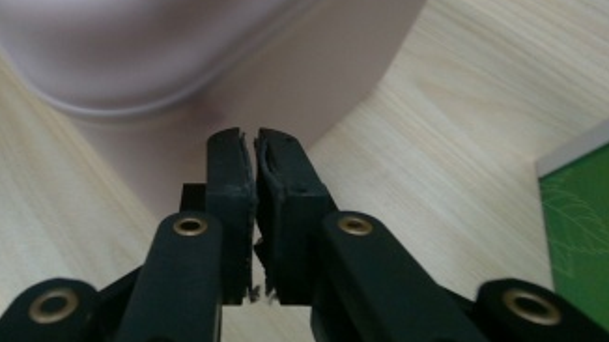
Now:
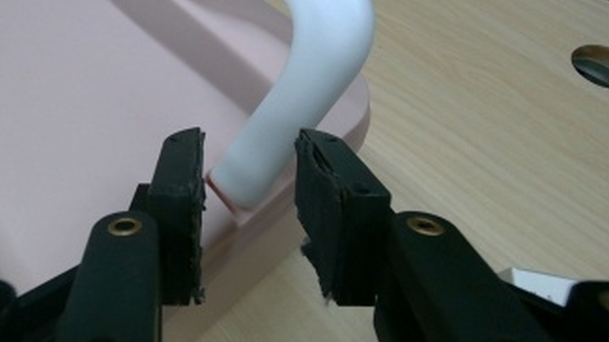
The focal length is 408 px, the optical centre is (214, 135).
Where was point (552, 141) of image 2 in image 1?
out of view
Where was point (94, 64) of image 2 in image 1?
out of view
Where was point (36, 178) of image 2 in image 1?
out of view
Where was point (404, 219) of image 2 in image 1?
on the gripper
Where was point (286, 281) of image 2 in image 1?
[351, 141]
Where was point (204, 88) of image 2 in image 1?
out of view
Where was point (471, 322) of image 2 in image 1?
on the gripper
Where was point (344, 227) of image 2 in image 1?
on the gripper
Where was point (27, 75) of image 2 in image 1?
out of view
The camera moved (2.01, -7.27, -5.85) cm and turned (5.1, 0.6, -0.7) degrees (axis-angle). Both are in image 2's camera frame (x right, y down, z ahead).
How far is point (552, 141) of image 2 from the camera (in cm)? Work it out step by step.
In image 1: out of view, so can't triangulate
Estimated depth: about 30.8 cm
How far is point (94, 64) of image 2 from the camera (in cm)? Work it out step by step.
In image 1: out of view, so can't triangulate
Estimated depth: about 17.5 cm
